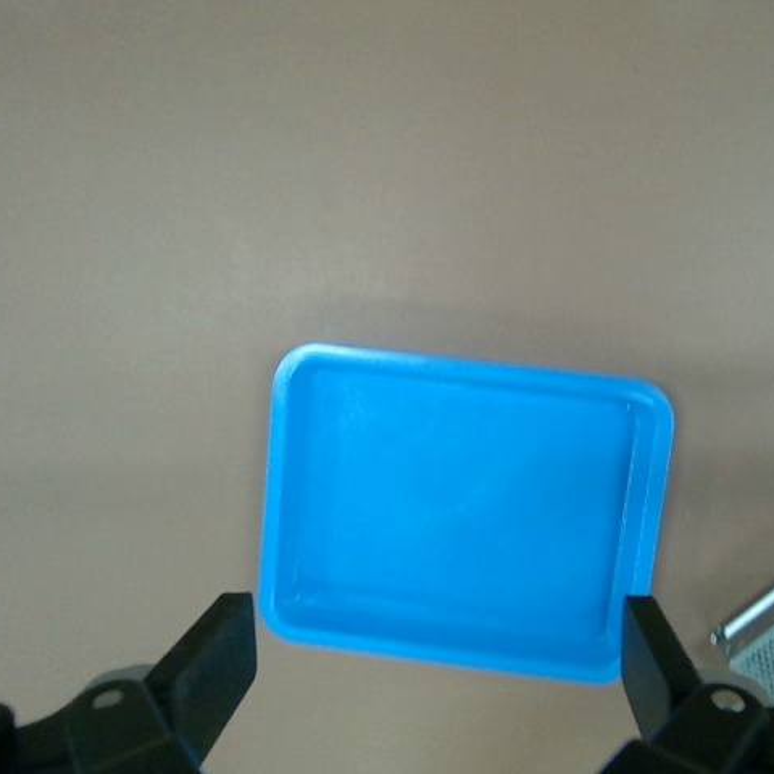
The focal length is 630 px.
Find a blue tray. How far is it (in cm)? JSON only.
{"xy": [463, 511], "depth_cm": 55.4}
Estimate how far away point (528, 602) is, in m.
0.561
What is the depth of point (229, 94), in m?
0.526
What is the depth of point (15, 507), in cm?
57.6
